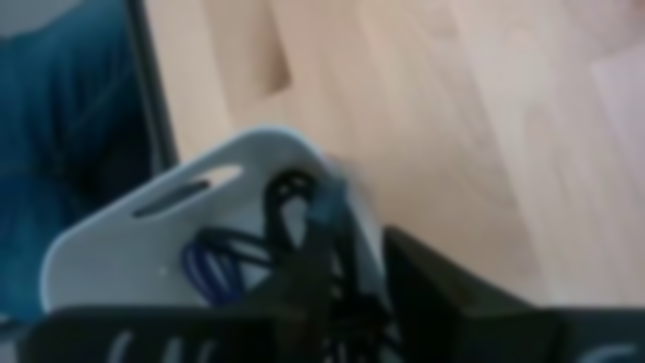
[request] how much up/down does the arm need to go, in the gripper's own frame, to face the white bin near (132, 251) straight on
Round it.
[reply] down 3 cm
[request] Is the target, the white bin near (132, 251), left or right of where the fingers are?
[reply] left
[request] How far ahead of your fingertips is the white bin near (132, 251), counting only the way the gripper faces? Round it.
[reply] 4 cm
